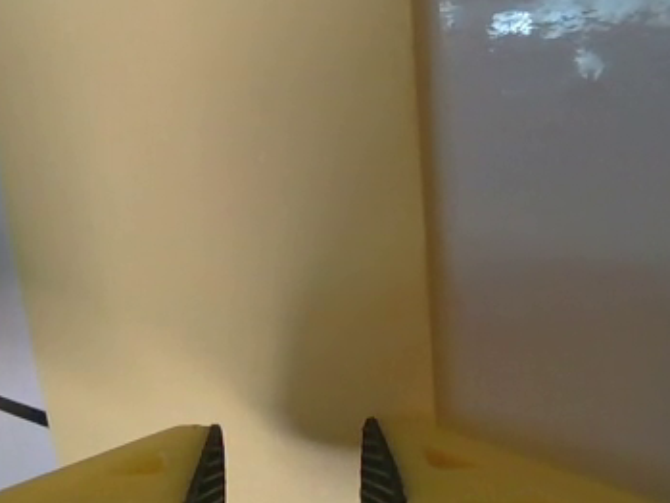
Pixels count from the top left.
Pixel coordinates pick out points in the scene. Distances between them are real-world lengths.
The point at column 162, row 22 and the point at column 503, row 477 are 2.8 in apart.
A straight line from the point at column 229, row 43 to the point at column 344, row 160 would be 0.9 in long.
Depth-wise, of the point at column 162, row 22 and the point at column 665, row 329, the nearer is the point at column 665, row 329.
